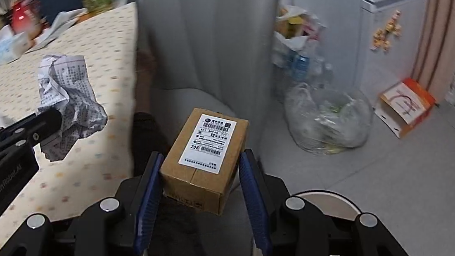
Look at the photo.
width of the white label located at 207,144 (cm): 1.8
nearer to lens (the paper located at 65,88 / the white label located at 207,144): white label
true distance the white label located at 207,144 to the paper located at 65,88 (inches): 5.2
